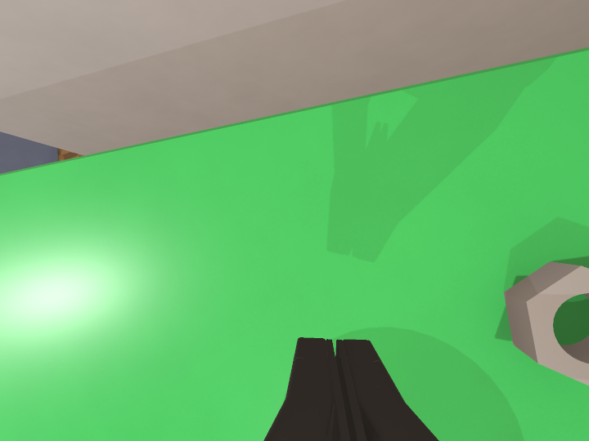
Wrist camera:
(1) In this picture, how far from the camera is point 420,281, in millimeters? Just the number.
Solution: 119
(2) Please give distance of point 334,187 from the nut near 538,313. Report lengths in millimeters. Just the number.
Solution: 79
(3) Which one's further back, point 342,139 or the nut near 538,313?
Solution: point 342,139
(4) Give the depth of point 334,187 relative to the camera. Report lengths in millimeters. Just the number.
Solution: 128
